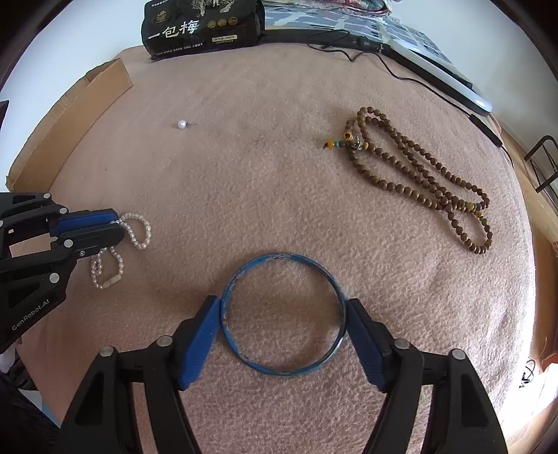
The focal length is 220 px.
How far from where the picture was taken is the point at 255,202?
0.13 metres

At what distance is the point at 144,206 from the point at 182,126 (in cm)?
8.4

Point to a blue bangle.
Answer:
(279,256)

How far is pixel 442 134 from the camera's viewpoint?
16.3 cm

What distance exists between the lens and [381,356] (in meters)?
0.07

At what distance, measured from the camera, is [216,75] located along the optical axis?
7.75 inches

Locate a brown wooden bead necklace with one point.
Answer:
[418, 182]

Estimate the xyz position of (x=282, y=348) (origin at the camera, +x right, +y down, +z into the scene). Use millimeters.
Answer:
(1, 57, 106)

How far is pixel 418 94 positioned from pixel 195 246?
0.32m

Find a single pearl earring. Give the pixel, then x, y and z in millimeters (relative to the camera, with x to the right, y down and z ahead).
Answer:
[181, 124], at (-91, -108, 160)

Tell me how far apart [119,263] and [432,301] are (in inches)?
8.50

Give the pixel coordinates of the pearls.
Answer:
(139, 240)

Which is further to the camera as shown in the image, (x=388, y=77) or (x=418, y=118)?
(x=388, y=77)

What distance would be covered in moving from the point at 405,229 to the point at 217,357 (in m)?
0.14

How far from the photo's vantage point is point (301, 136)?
152mm

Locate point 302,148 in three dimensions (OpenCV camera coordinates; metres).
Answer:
(0.016, -0.070, 0.148)

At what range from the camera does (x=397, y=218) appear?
129 mm

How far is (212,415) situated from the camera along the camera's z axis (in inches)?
3.57

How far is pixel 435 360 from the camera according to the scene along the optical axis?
60 millimetres

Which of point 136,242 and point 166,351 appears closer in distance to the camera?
point 166,351

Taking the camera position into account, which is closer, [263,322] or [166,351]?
[166,351]
